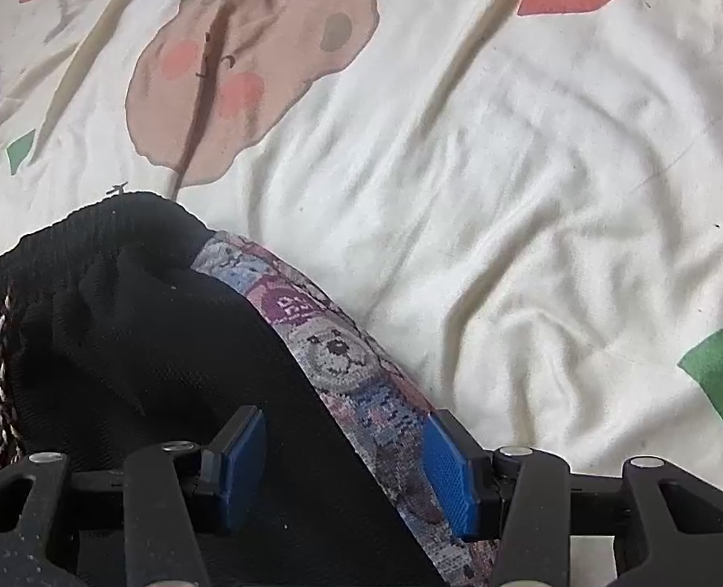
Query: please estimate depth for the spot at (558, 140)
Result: 27.2 cm, roughly.
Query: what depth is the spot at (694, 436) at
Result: Its depth is about 19.8 cm.
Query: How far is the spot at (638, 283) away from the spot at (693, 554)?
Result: Approximately 19.2 cm.
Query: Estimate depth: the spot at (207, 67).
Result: Looks like 39.3 cm.
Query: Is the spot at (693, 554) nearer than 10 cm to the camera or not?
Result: Yep
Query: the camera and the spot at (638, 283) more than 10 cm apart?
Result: Yep
